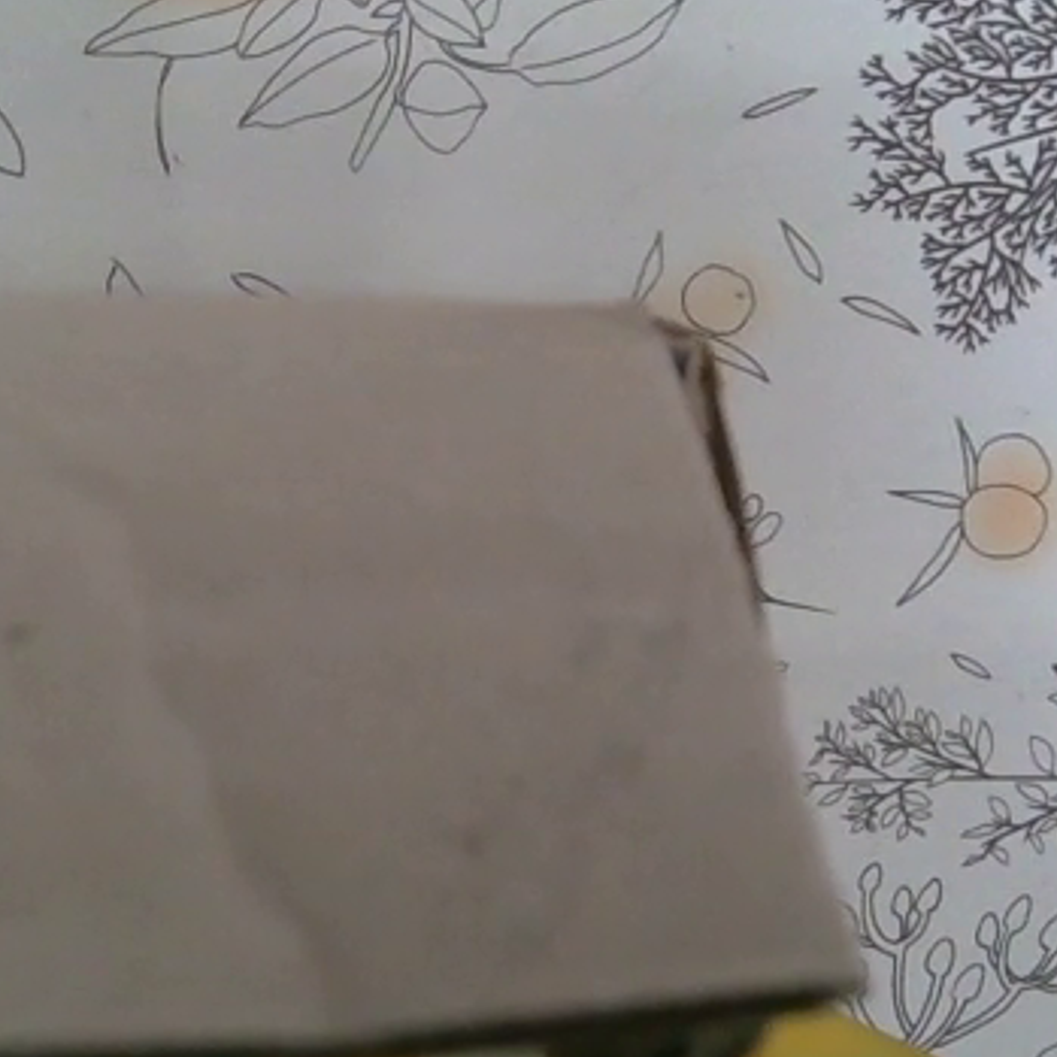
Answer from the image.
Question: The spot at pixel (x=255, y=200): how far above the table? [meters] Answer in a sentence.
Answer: Its height is 0.000 meters.

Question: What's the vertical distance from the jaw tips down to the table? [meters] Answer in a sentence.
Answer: I'd estimate 0.040 meters.

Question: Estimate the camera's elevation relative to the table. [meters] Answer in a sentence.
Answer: It's 0.130 meters up.

